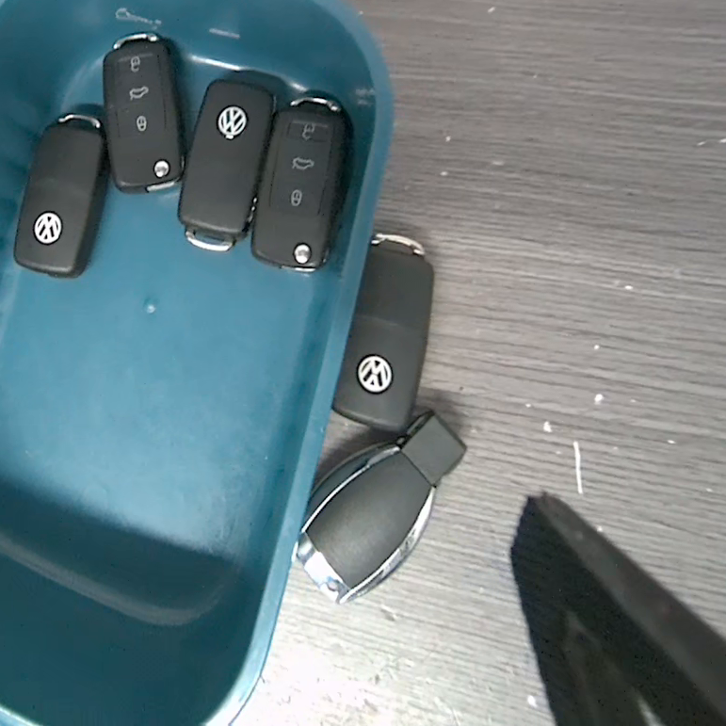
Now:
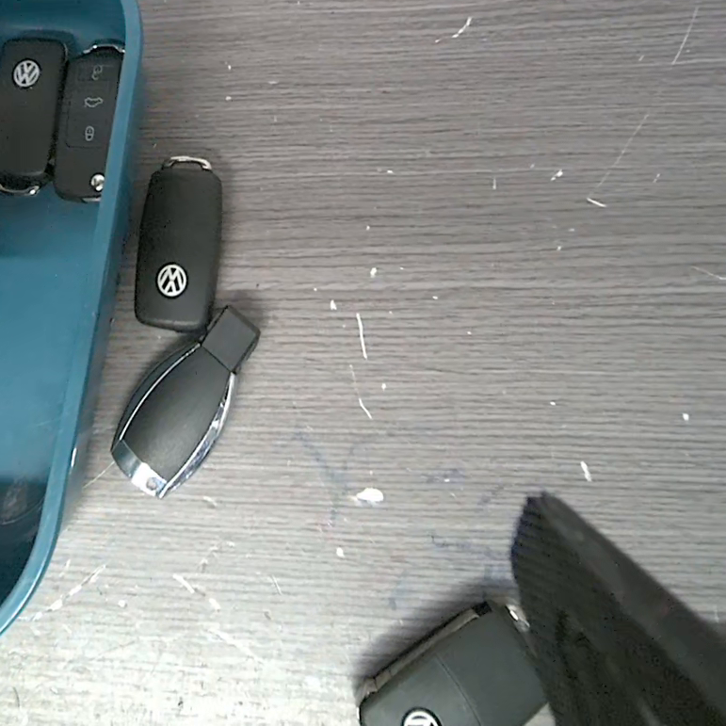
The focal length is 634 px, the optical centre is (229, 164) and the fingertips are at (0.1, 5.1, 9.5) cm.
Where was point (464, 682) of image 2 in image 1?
out of view
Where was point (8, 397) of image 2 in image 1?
[181, 457]
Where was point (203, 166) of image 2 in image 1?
[414, 249]
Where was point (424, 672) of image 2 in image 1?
out of view
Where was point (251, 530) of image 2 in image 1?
[433, 654]
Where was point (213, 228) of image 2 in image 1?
[421, 321]
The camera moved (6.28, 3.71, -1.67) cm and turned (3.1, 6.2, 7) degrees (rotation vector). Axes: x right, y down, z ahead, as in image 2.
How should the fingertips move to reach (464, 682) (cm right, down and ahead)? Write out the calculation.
Match in image 1: out of view, so can't triangulate
Estimated depth: about 21.6 cm
Right of the camera: about 8.1 cm
Down from the camera: about 16.5 cm
Offset = (right, down, depth) - fingertips = (8.1, 16.5, 21.6) - (0.1, 5.1, 9.5) = (8.0, 11.4, 12.1) cm
Is that point where the fingertips would close? no
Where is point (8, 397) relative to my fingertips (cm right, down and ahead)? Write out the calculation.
Match in image 1: (181, 457)
Lens distortion: small
Corrected for the turn = (181, 457) rotated by (-3.1, -6.2, -7) degrees = (149, 511)
Shift in x = 149 - 8 = 141 px
Pixels from centre = 149 - 229 = -80 px
Depth = (focal length * move right - pixels from centre * move ahead) / shift = (634 * 6.28 - (-80) * (-1.67)) / 141 = (3981.52 - 133.6) / 141 = 3847.92 / 141 = 27.3 cm
Right of the camera: about -9.5 cm
Down from the camera: about 9.4 cm
Offset = (right, down, depth) - fingertips = (-9.5, 9.4, 27.3) - (0.1, 5.1, 9.5) = (-9.6, 4.3, 17.8) cm
Is that point where the fingertips would close? no
